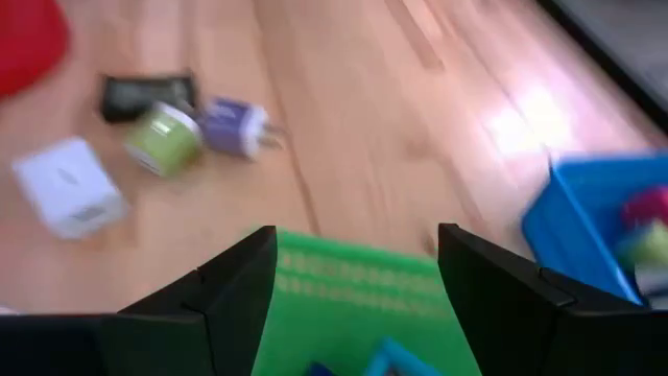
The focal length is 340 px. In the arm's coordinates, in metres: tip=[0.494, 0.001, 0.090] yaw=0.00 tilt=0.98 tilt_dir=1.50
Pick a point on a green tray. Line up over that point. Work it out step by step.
Green tray: at (360, 294)
Where the gripper would land: (335, 316)
Offset right in the image ≈ 0.011 m
Offset up in the image ≈ 0.008 m
Image right, in the arm's axes = (cos(yaw), sin(yaw)) = (cos(0.00), sin(0.00)) = (1.000, 0.000)
Image up, in the arm's axes = (-sin(yaw), cos(yaw)) = (0.000, 1.000)
Move = offset right * image right + offset up * image up = 0.011 * (1.000, 0.000) + 0.008 * (0.000, 1.000) = (0.011, 0.008) m
New position = tip + move = (0.494, 0.001) + (0.011, 0.008) = (0.505, 0.009) m
Length of the move = sqrt(0.011^2 + 0.008^2) = 0.014 m
Lined up before moving (within 0.02 m)? 0.014 < 0.02, so yes
